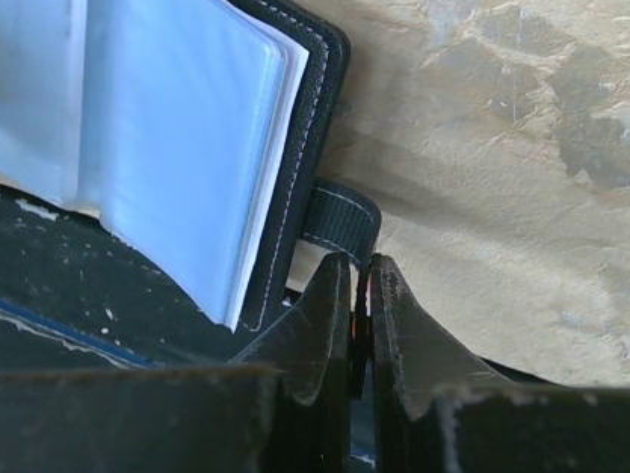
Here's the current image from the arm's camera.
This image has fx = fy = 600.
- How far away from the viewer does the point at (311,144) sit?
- 13 cm.
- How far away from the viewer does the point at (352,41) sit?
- 15 cm.
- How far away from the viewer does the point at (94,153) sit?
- 19 cm.
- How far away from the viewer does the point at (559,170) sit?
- 14 cm.
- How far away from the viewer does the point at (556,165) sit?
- 14 cm.
